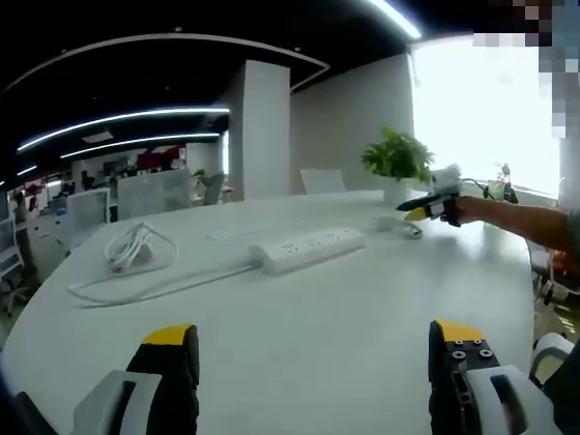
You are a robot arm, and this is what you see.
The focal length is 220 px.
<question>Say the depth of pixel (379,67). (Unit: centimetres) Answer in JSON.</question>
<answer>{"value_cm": 205.8}</answer>
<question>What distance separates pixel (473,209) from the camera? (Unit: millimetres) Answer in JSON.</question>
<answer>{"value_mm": 365}</answer>
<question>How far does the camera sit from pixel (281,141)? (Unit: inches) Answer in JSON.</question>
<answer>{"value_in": 117.2}</answer>
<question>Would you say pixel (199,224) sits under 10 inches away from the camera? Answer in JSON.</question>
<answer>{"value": false}</answer>
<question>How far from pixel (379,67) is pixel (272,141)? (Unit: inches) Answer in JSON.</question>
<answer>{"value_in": 69.1}</answer>
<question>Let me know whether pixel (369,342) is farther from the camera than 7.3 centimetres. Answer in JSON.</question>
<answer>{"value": true}</answer>
